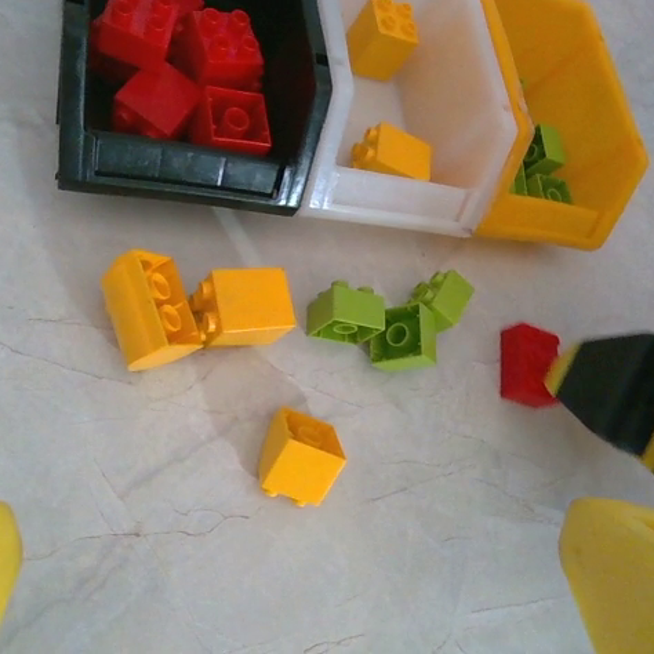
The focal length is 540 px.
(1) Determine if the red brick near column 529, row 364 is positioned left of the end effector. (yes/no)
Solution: No.
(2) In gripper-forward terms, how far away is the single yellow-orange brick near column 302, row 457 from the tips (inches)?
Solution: 5.2 inches.
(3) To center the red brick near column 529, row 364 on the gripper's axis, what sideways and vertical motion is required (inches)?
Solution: Right: 6.0 inches and down: 3.9 inches.
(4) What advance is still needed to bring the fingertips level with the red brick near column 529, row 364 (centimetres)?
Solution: 22.5 centimetres.
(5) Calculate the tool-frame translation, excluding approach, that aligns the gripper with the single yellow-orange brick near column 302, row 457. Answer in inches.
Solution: Right: 0.3 inches and down: 3.7 inches.
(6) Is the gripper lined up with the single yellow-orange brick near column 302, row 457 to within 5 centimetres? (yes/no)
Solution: No.
